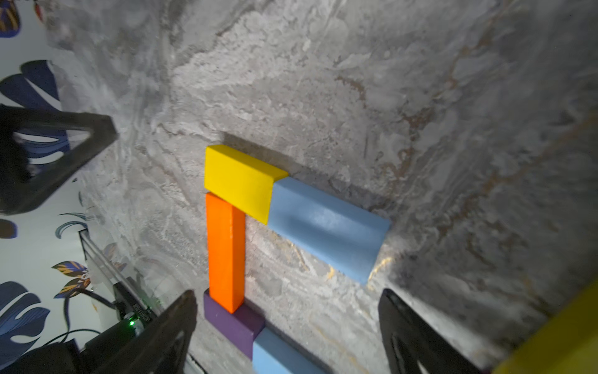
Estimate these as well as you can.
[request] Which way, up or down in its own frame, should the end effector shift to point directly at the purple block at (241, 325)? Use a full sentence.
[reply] In gripper coordinates, the vertical direction toward the purple block at (241, 325) is down.
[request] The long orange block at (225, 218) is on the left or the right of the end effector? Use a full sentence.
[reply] The side of the gripper that the long orange block at (225, 218) is on is the left.
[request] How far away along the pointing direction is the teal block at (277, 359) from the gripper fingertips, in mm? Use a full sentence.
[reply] The teal block at (277, 359) lies ahead of the gripper tips, along the gripper axis, by 19mm.
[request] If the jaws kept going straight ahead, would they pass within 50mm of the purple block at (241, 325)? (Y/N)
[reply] N
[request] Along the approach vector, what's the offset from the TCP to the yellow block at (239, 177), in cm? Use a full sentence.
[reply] The approach-axis offset between the TCP and the yellow block at (239, 177) is 5.5cm.
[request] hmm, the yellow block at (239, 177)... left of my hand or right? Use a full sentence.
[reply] Horizontally, the yellow block at (239, 177) is offset from the gripper to the left.
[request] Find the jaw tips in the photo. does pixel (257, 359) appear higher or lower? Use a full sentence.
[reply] In the photo, pixel (257, 359) appears lower than the jaw tips.
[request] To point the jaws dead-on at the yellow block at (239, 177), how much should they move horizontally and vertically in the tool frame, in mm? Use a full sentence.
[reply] The sideways and vertical offset from the gripper's axis to the yellow block at (239, 177) is 32mm to the left and 33mm up.
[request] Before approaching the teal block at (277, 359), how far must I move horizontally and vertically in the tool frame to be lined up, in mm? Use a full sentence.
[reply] The in-plane displacement from the gripper axis to the teal block at (277, 359) amounts to 9mm to the left and 83mm down.
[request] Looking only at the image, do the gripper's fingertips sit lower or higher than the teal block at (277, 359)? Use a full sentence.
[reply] In the image, the gripper's fingertips appear higher than the teal block at (277, 359).
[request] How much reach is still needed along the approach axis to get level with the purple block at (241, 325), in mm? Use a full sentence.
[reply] The approach-axis offset between the TCP and the purple block at (241, 325) is 38mm.
